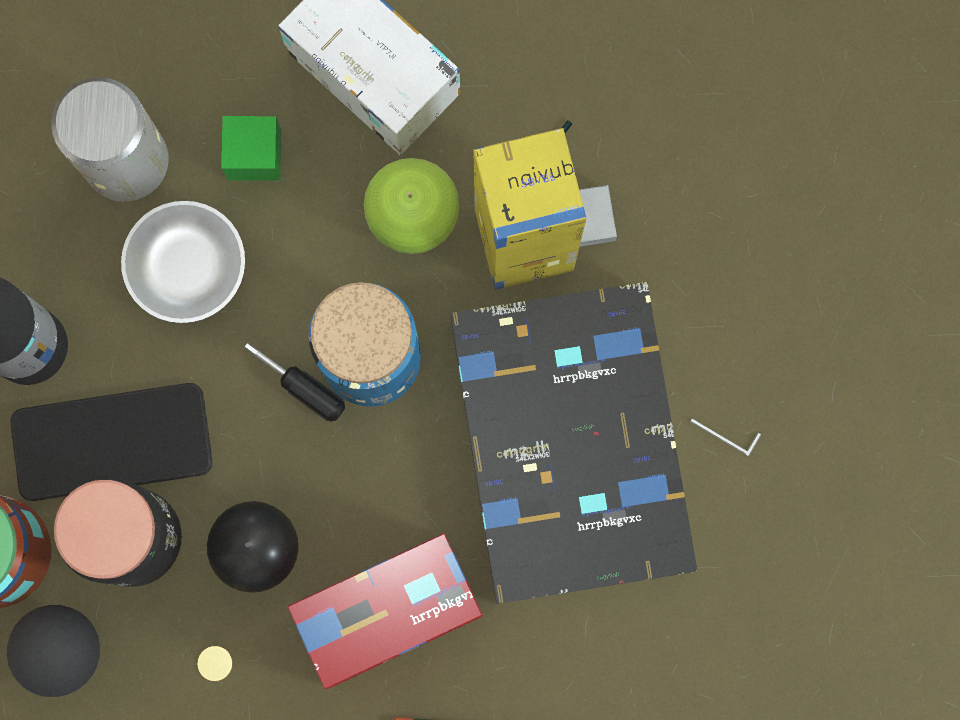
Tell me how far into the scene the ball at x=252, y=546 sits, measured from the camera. 4.8 ft
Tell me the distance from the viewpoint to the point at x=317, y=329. 4.6 ft
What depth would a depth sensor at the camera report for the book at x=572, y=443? 4.9 ft
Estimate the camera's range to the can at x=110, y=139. 4.7 ft
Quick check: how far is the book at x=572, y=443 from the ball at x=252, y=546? 0.8 ft
